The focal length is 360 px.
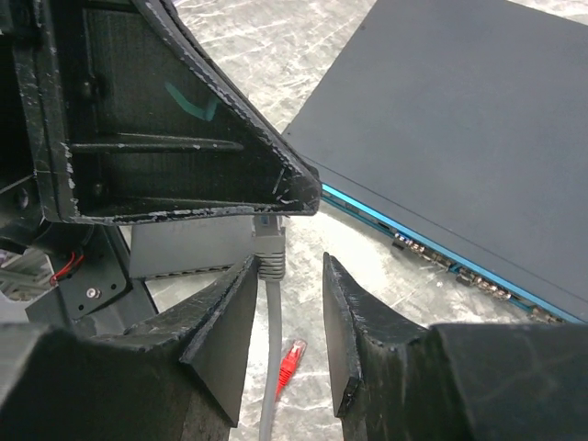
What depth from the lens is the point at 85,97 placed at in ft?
0.342

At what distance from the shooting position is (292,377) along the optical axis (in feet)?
1.120

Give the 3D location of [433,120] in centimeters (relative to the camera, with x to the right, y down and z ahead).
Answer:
(13.2, -9.7, 35.9)

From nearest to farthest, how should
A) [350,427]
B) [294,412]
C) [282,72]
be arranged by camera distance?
[350,427] < [294,412] < [282,72]

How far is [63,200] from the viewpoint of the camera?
10.5 centimetres

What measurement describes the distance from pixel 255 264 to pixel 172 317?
0.063 metres

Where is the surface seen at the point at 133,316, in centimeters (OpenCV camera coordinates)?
(-17.6, 10.3, 37.8)

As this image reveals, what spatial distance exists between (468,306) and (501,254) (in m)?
0.063

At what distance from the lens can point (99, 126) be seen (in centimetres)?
11.2

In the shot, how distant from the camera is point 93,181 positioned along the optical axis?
0.113 metres

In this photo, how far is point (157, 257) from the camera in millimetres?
382

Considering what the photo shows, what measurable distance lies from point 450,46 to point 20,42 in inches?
15.74

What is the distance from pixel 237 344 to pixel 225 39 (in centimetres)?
47.5

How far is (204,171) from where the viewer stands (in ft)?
0.405

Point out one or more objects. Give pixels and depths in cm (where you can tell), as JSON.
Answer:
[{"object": "grey cable", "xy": [272, 368]}, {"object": "grey plug", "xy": [270, 241], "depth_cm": 14.6}, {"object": "red plug", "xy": [290, 360], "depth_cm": 34.0}]

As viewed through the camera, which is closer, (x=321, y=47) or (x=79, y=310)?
(x=79, y=310)

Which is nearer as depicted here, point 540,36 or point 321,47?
point 540,36

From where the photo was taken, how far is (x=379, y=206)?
0.338 m
